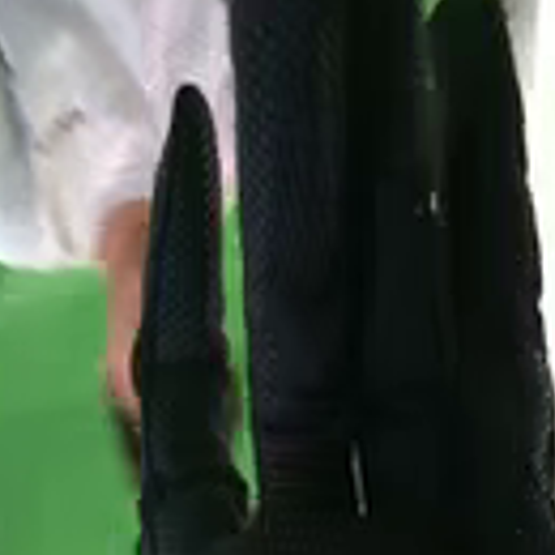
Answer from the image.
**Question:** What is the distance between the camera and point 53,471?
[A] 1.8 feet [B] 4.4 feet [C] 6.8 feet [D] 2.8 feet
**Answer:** B

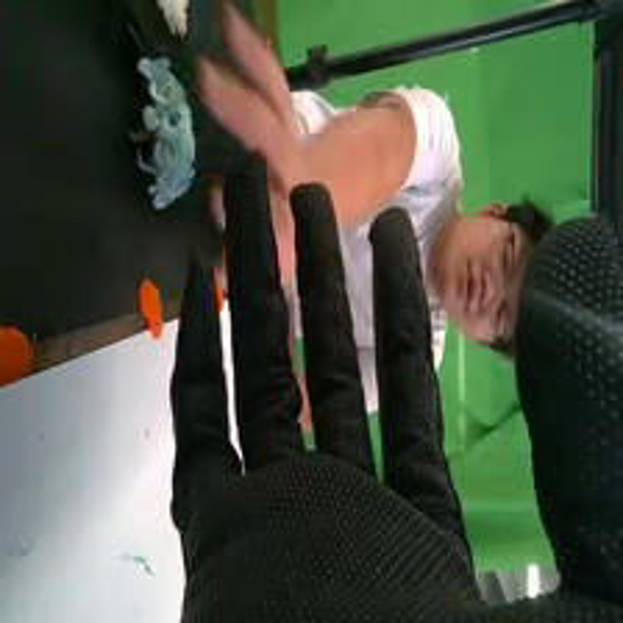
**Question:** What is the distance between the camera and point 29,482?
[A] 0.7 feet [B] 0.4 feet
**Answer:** B

